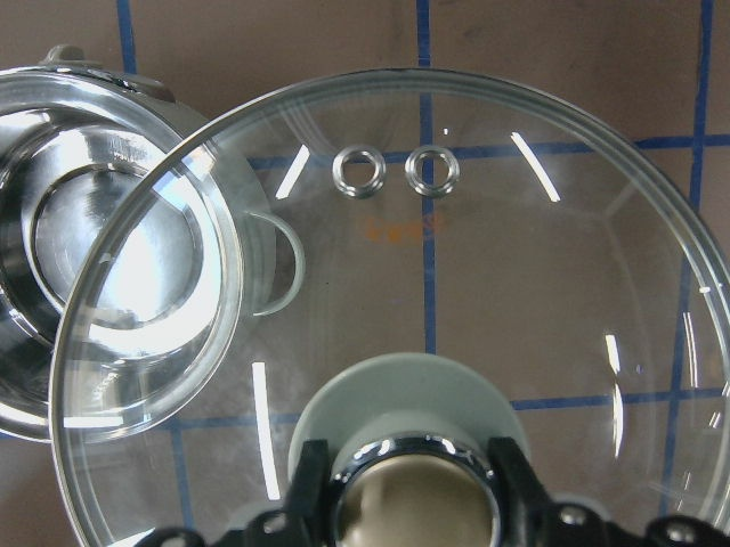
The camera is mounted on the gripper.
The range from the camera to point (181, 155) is 21.2 centimeters.
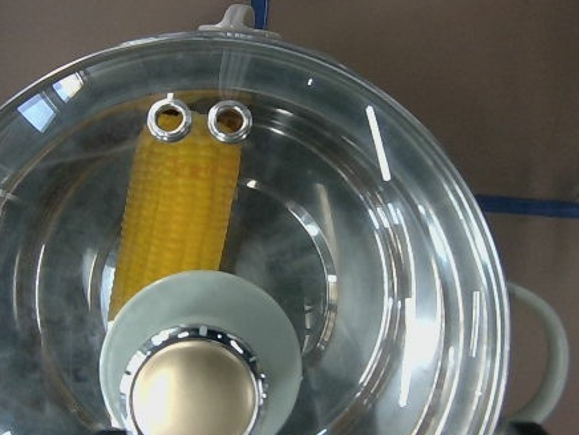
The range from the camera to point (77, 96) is 23.3 centimeters.
